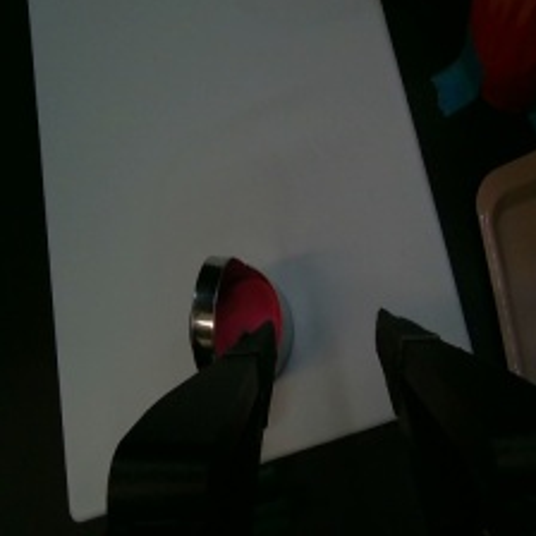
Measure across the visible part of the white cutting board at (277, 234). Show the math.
True size ≈ 27.0 cm
Endpoints: (52, 253), (436, 221)
Apparent size = √((436 - 52)² + (253 - 221)²) = 385 px
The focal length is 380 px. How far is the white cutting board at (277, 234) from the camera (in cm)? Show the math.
Depth = focal length · true size / apparent size = 380 · 27.0 / 385 = 26.6 cm
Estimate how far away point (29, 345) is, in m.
0.269
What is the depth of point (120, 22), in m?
0.290
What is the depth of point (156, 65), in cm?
27.8
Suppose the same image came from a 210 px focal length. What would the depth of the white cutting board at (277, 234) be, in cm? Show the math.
Depth = focal length · true size / apparent size = 210 · 27.0 / 385 = 14.7 cm
